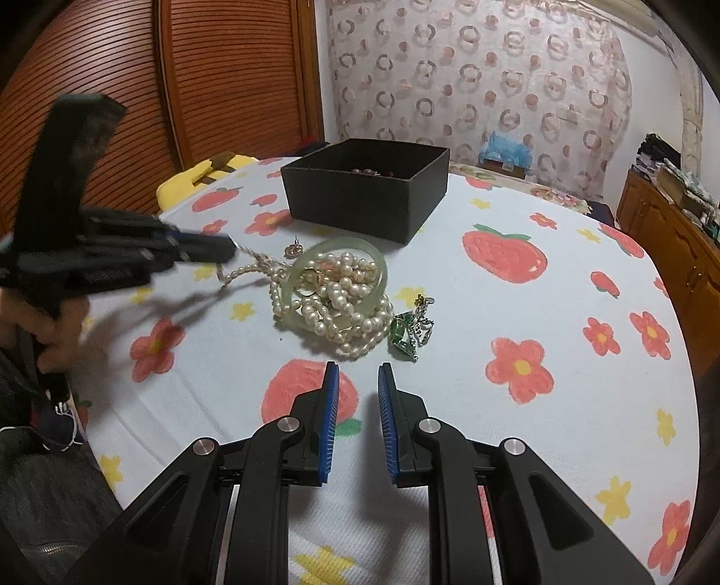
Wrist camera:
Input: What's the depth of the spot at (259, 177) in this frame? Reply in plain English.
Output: Its depth is about 39.3 centimetres.
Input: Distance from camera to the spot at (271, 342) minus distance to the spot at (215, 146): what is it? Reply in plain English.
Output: Roughly -65.3 centimetres.
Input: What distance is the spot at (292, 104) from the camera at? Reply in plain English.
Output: It's roughly 105.9 centimetres from the lens.
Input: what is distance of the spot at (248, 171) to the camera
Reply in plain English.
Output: Looks like 42.9 centimetres.
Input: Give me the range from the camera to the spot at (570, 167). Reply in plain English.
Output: Depth: 135.1 centimetres.
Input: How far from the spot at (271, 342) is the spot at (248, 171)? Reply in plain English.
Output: It's about 40.2 centimetres.
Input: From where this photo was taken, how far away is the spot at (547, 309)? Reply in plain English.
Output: About 16.3 centimetres from the camera.
